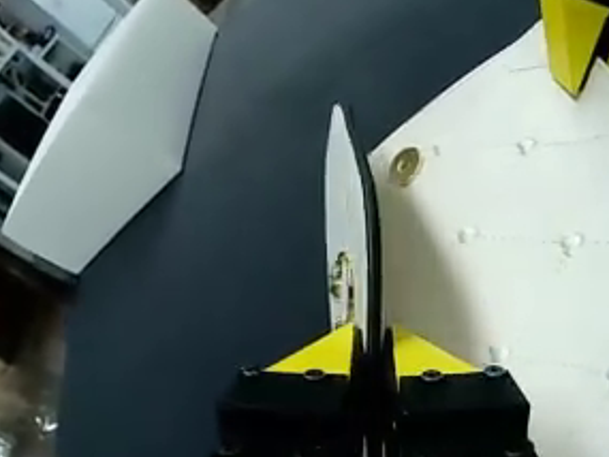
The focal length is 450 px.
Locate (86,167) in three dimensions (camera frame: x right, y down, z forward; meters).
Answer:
(-0.268, -0.066, 0.504)

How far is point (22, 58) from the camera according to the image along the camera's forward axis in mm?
3394

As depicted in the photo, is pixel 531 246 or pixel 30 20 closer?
pixel 531 246

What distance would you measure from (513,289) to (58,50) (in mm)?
4817

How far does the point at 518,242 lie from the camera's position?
0.144 m

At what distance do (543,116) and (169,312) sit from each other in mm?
339

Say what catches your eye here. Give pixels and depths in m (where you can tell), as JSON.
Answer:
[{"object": "bag", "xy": [586, 306], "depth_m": 0.116}, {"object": "gold snap", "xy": [404, 169]}]

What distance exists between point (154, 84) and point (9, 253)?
315.7 cm

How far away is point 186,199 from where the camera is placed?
47.1 cm

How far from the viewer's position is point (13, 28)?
146.88 inches

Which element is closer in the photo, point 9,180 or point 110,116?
point 110,116

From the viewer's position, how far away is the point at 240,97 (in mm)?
504

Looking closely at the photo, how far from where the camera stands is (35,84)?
3.519m

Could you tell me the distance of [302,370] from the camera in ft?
0.325

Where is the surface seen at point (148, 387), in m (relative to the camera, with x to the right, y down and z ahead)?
(-0.138, 0.140, 0.362)

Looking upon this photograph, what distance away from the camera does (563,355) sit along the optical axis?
0.378 feet

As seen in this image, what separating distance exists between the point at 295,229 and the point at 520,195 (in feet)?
0.597

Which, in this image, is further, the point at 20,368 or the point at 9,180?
the point at 20,368
